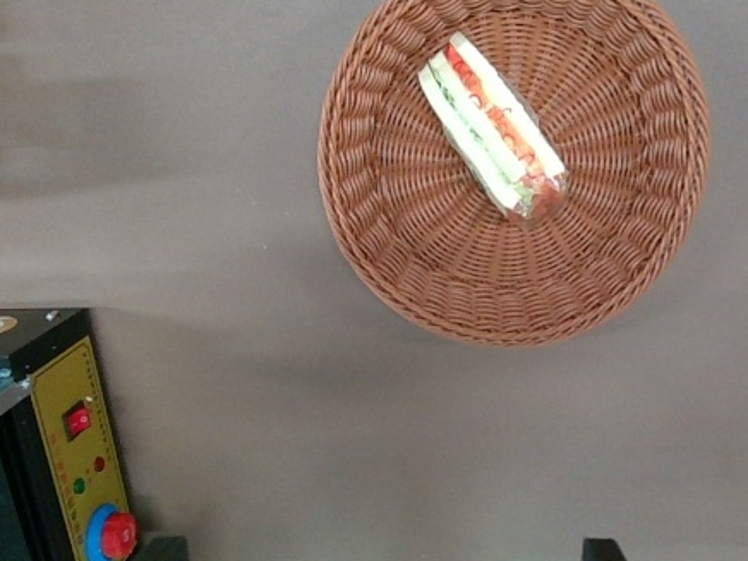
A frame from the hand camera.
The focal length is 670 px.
[request] Point to a sandwich, then give the depth in centimetres. Don't guess: give skip if it isn't shown.
[reply] (491, 124), 45.3cm
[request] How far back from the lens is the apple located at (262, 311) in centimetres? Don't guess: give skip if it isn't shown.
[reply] skip
[request] Find the round reddish-brown basket and give the pixel. Don't guess: give skip if it isn't shown.
[reply] (385, 241)
